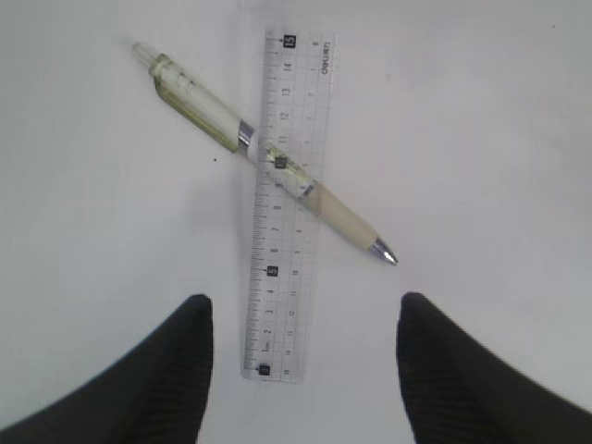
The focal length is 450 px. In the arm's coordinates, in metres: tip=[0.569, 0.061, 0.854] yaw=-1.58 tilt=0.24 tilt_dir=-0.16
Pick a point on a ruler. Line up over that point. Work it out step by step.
Ruler: pixel (299, 57)
Spot straight below the gripper: (295, 249)
Error right in the image ≈ 0.001 m
Error up in the image ≈ 0.086 m
Image right, in the arm's axes = (cos(yaw), sin(yaw)) = (cos(-1.58), sin(-1.58)) = (-0.009, -1.000)
Image up, in the arm's axes = (-sin(yaw), cos(yaw)) = (1.000, -0.009)
Move = error right · image right + error up · image up = 0.001 · (-0.009, -1.000) + 0.086 · (1.000, -0.009) = (0.086, -0.002) m
Target = tip + move = (0.569, 0.061) + (0.086, -0.002) = (0.655, 0.059) m
Length of the move = √(0.086² + (-0.002)²) = 0.086 m
Lined up already (within 0.02 m)? 0.086 ≥ 0.02, so no
